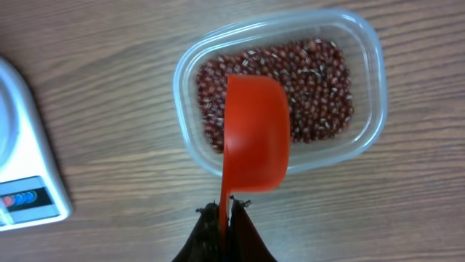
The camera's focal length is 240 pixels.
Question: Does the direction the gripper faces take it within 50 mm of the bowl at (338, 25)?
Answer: nope

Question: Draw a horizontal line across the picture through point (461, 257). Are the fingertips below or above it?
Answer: above

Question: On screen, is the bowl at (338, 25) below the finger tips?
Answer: nope

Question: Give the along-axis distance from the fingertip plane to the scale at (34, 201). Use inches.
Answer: 6 in

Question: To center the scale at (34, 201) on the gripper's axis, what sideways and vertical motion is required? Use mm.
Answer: 230 mm left, 118 mm down

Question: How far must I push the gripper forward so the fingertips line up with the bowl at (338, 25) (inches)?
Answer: 5 in

